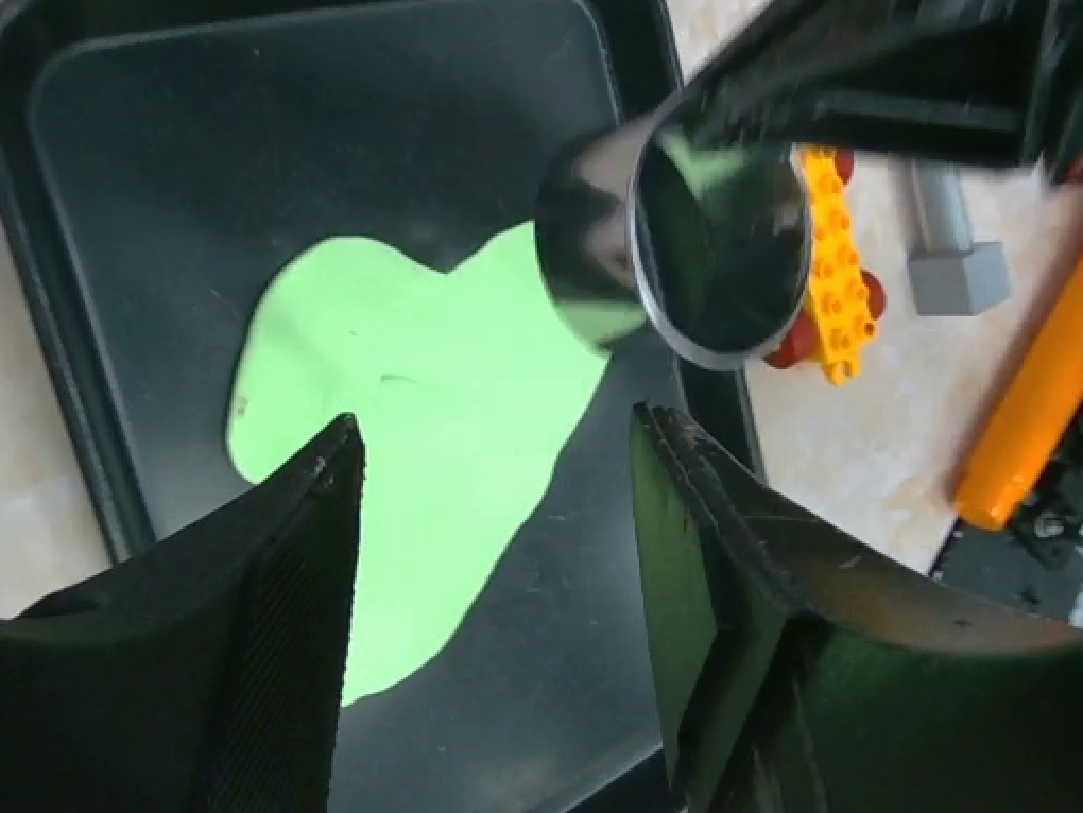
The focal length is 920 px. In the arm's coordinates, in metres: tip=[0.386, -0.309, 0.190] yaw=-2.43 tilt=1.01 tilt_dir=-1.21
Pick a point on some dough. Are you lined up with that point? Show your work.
Dough: at (415, 419)
Going straight down, the gripper lands at: (265, 395)
Gap right in the image: about 0.053 m
Gap up in the image: about -0.009 m
Image right, in the arm's axes = (cos(yaw), sin(yaw)) = (cos(-2.43), sin(-2.43)) = (-0.757, -0.653)
Image up, in the arm's axes = (-sin(yaw), cos(yaw)) = (0.653, -0.757)
Move = gap right * image right + gap up * image up = 0.053 * (-0.757, -0.653) + (-0.009) * (0.653, -0.757) = (-0.046, -0.028) m
New position = tip + move = (0.386, -0.309) + (-0.046, -0.028) = (0.340, -0.337) m
Distance to move = sqrt((-0.046)^2 + (-0.028)^2) = 0.054 m
Lined up (within 0.02 m)? 0.054 >= 0.02, so no
